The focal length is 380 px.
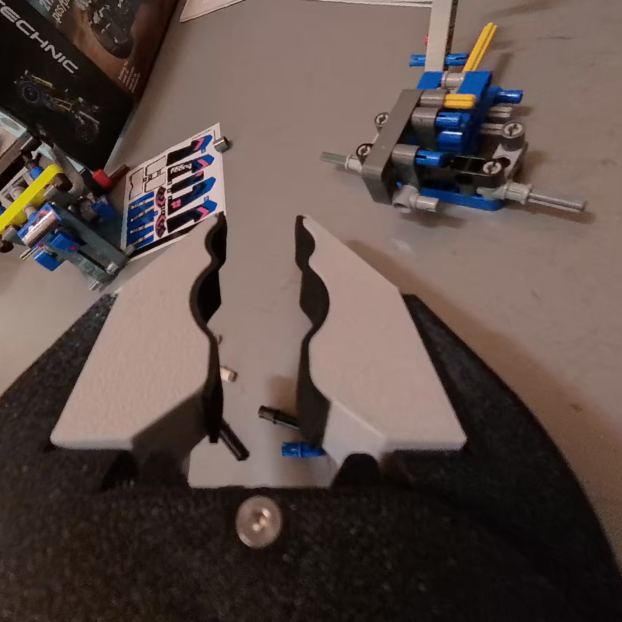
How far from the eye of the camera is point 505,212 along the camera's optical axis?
0.15 meters

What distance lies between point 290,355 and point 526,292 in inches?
3.60

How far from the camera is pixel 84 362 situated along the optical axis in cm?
7.4

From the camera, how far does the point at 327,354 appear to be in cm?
8.3

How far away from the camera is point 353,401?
7.4cm

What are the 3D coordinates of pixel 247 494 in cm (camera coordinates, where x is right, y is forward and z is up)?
(-0.9, 5.6, -2.5)

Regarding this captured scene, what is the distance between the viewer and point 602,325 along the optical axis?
0.439 feet

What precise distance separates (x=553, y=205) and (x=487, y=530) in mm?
115

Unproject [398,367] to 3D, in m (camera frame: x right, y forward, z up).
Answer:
(0.017, 0.082, -0.010)

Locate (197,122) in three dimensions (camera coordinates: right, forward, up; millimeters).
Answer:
(-80, 242, 133)

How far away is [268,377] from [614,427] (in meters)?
0.11

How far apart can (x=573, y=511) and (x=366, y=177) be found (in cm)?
10.7

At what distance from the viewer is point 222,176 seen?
0.22m

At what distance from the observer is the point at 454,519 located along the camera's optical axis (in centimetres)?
5.8

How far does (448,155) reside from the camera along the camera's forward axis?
0.14 m

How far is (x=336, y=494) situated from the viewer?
0.06 metres

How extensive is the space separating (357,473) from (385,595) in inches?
0.63

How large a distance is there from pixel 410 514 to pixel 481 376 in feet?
0.12
